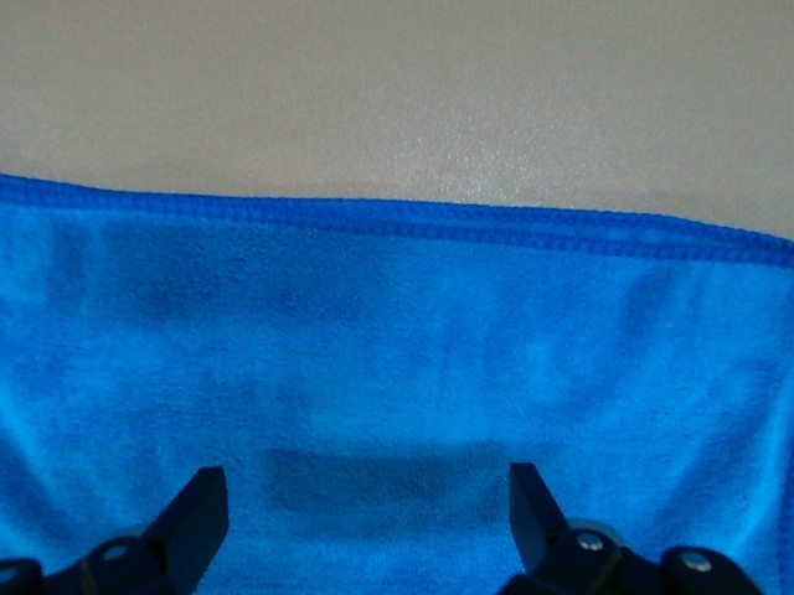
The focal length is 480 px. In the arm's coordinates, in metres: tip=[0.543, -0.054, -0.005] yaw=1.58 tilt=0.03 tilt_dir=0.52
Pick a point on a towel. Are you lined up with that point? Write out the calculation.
Towel: pixel (397, 336)
Spot straight below the gripper: (368, 474)
Gap right in the picture ~ 0.010 m
Gap up in the picture ~ 0.050 m
Picture right, in the arm's axes = (cos(yaw), sin(yaw)) = (cos(1.58), sin(1.58)) = (-0.009, 1.000)
Picture up, in the arm's axes = (-sin(yaw), cos(yaw)) = (-1.000, -0.009)
Move = gap right * picture right + gap up * picture up = 0.010 * (-0.009, 1.000) + 0.050 * (-1.000, -0.009) = (-0.050, 0.010) m
New position = tip + move = (0.543, -0.054) + (-0.050, 0.010) = (0.493, -0.044) m
Length of the move = sqrt((-0.050)**2 + 0.010**2) = 0.051 m
Lined up (within 0.02 m)? 0.051 >= 0.02, so no
